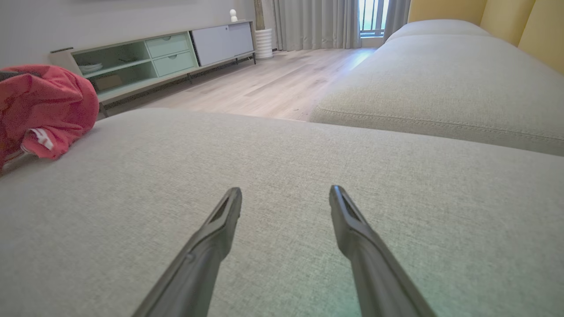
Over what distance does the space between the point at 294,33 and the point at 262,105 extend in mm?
2622

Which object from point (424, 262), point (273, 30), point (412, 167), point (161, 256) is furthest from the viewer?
point (273, 30)

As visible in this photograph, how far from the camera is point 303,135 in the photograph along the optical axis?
276 mm

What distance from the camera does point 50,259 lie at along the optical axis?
0.510ft

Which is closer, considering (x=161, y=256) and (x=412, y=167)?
(x=161, y=256)

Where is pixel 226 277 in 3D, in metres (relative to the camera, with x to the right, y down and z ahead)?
(-0.033, 0.060, 0.127)

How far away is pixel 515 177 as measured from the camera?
6.89 inches

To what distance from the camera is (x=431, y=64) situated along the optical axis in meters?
0.544

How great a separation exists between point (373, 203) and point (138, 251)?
0.172 m

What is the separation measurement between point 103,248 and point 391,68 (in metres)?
0.665

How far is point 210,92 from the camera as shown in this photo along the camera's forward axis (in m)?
1.993

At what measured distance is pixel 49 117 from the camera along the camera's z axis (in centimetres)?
31.0

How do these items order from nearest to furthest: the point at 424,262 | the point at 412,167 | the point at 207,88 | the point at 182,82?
the point at 424,262 → the point at 412,167 → the point at 207,88 → the point at 182,82

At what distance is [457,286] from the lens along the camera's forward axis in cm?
10.8

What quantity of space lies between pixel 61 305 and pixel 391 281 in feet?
0.612

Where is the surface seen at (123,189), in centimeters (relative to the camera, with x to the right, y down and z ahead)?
(-15.8, 1.3, 21.3)

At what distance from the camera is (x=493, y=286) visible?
0.106 metres

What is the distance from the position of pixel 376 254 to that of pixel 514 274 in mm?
107

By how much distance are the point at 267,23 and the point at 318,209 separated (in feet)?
12.571

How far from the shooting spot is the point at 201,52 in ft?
7.022

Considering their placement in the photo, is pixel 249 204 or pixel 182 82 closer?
pixel 249 204

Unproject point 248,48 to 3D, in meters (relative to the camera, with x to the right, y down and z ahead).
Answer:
(-0.424, -1.595, 2.687)
